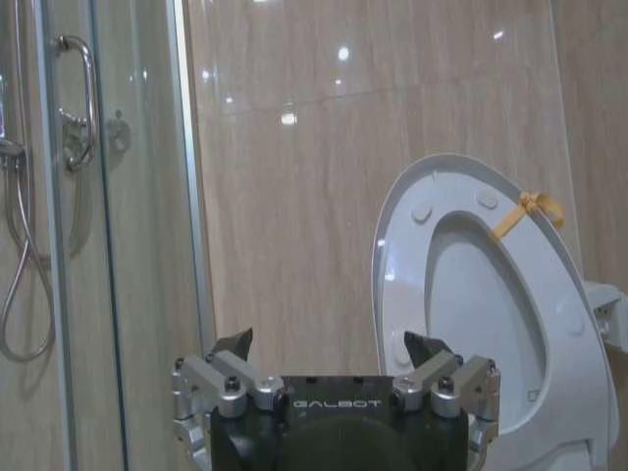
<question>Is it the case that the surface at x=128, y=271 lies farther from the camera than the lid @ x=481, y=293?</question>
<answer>nope</answer>
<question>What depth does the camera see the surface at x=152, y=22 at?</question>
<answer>Roughly 742 millimetres.</answer>
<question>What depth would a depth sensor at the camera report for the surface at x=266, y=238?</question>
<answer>Its depth is about 882 millimetres.</answer>
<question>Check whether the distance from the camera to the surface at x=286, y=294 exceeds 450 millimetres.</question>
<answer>yep</answer>
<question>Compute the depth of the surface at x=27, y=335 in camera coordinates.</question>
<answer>I'd say 805 millimetres.</answer>
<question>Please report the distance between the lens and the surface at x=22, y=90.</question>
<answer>801 millimetres or so.</answer>
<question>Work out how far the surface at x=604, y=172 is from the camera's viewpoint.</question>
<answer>801 millimetres or so.</answer>
